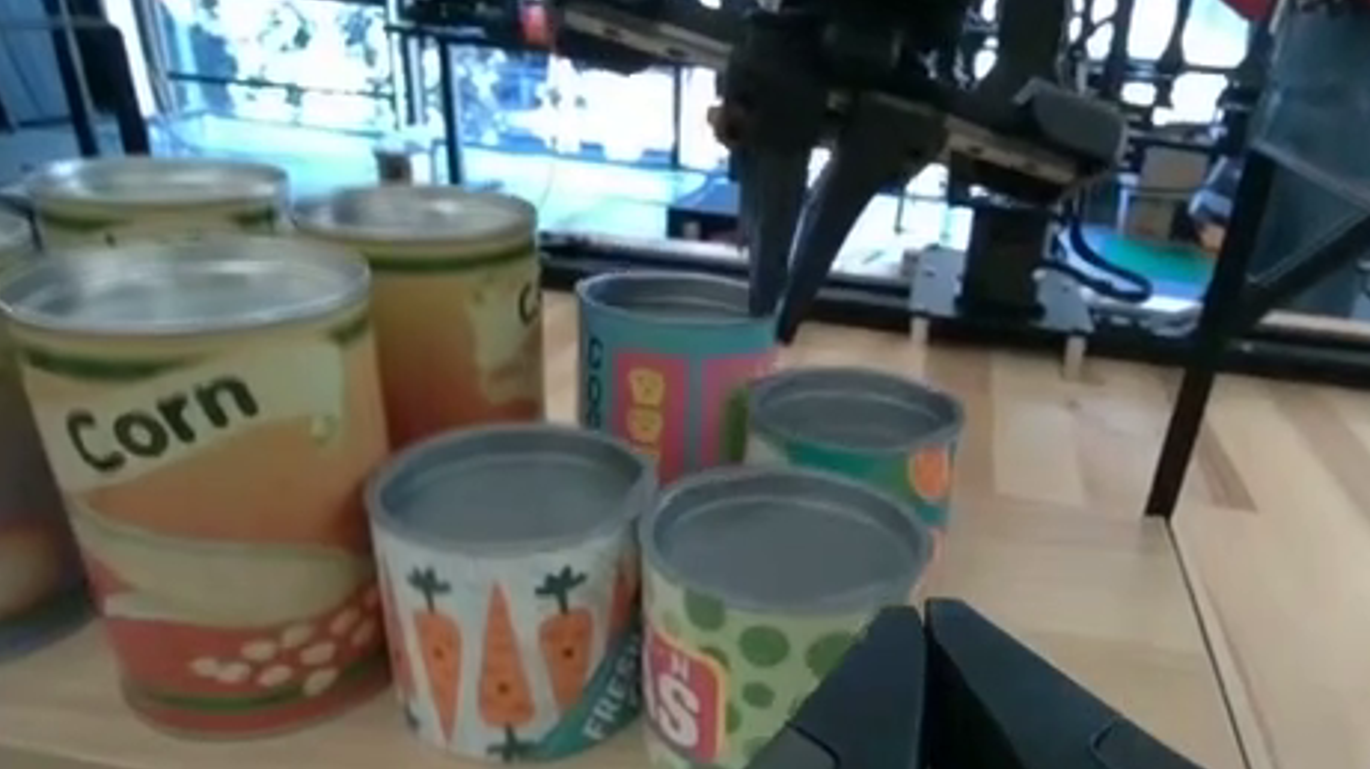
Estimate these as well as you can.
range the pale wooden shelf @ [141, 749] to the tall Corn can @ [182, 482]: 7 centimetres
